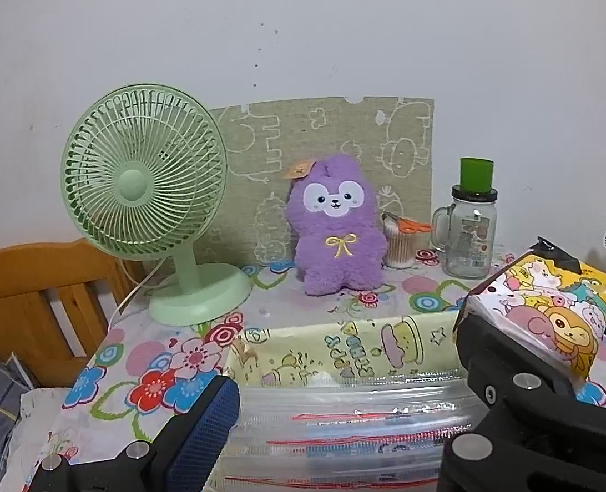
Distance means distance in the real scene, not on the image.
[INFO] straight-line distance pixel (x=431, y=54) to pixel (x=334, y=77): 17.6 centimeters
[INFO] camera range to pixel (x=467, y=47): 49.5 centimeters
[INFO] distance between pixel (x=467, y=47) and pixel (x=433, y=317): 52.4 centimeters
